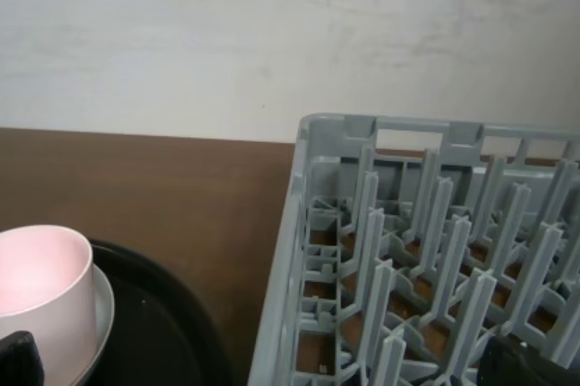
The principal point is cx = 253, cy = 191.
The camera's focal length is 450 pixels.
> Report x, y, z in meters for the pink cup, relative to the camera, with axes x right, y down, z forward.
(-0.145, 0.056, 0.276)
